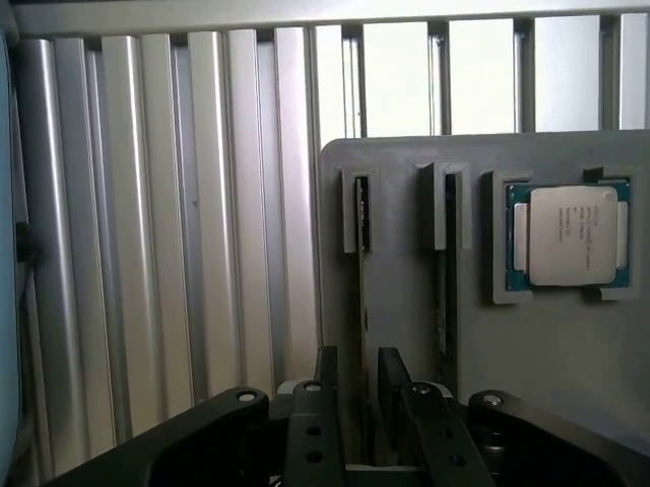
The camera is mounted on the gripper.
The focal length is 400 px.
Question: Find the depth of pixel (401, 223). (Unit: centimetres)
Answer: 18.2 cm

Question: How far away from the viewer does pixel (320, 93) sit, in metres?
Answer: 0.186 m

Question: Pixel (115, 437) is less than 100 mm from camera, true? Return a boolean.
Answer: False

